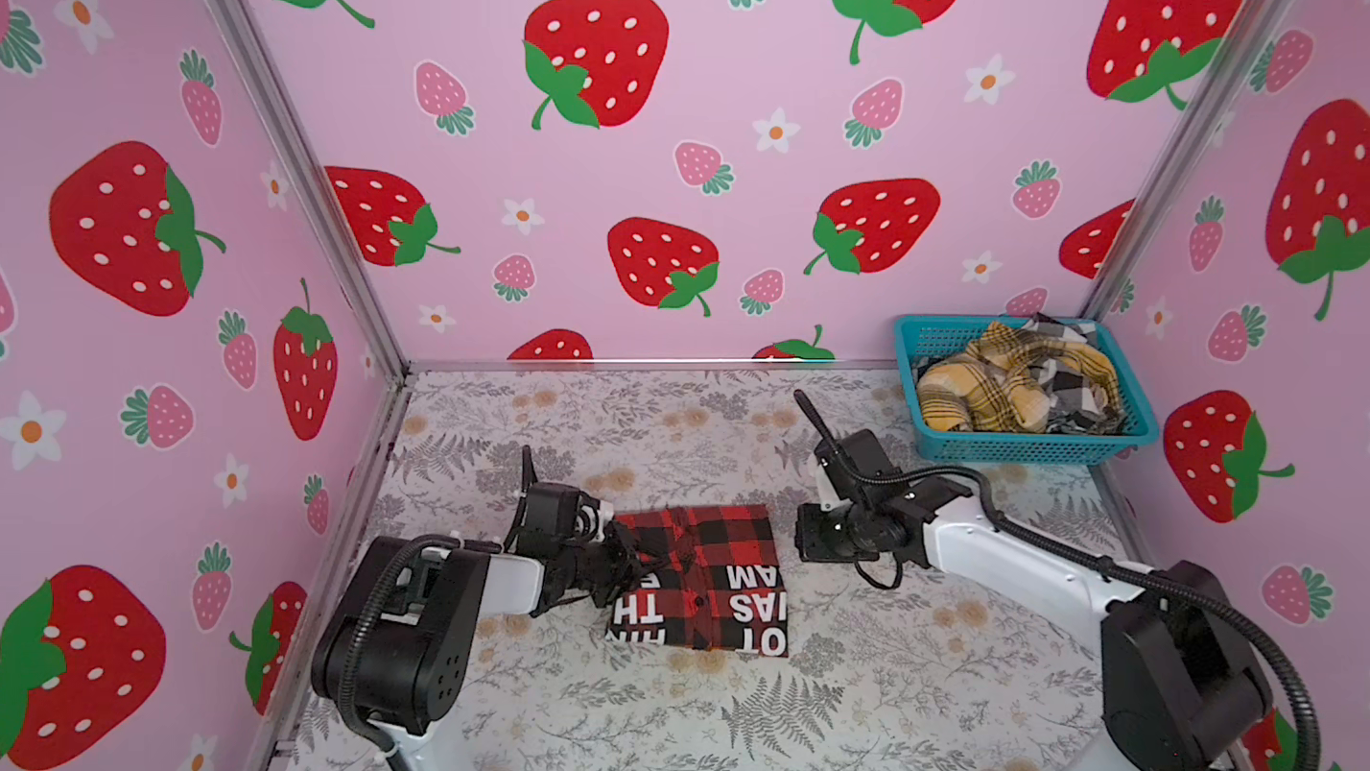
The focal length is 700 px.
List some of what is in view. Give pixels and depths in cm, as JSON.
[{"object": "yellow plaid shirt", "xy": [1005, 382], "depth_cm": 107.6}, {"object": "teal plastic basket", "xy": [979, 383], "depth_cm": 106.1}]
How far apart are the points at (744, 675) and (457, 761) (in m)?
0.39
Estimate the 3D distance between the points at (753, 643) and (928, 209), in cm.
67.6
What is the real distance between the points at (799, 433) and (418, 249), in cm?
66.5
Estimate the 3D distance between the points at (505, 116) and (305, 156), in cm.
27.3
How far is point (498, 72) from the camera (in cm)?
89.0
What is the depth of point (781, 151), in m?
0.98
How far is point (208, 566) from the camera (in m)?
0.80
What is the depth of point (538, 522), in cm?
80.2
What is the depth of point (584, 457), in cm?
110.9
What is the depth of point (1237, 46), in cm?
84.6
